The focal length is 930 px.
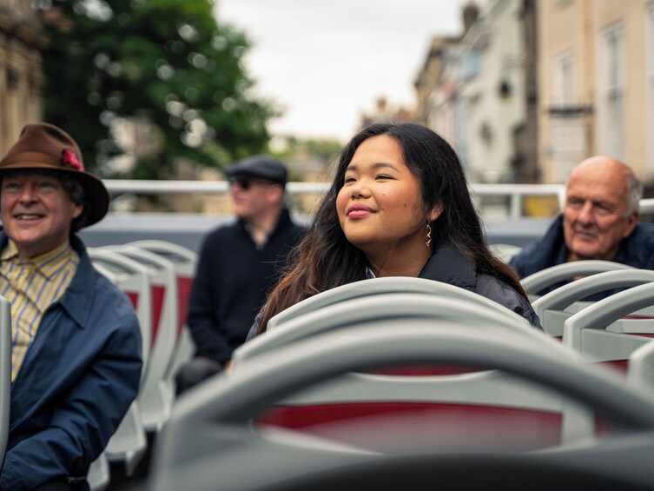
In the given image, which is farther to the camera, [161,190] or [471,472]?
[161,190]

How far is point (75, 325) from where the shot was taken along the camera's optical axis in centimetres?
284

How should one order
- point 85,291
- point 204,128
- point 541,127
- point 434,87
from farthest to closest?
point 434,87
point 204,128
point 541,127
point 85,291

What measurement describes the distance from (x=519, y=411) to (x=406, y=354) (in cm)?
49

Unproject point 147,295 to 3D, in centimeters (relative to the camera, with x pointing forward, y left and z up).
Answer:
(433, 83, -23)

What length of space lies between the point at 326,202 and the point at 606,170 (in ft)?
5.64

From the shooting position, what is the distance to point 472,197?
2.85m

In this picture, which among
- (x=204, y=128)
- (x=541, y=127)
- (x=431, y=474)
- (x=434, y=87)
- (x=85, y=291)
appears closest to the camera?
(x=431, y=474)

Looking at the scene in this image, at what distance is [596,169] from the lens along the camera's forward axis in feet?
13.0

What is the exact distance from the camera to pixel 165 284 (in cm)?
501

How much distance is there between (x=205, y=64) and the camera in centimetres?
3164

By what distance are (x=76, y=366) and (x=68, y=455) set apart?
0.26m

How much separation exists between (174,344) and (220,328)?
0.55 meters

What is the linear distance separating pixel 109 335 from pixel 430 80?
58.3 metres

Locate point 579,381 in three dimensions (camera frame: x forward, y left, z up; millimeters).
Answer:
(970, -266, -143)

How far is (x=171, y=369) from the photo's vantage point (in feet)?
19.6

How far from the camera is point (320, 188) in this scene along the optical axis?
12.1 feet

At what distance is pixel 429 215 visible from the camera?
2.53 metres

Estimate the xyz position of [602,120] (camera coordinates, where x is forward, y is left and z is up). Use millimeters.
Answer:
(16462, -4929, 2240)

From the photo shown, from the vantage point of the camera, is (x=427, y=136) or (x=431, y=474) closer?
(x=431, y=474)

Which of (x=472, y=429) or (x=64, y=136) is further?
(x=64, y=136)

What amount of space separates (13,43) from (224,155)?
7.94 meters

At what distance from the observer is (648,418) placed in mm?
993
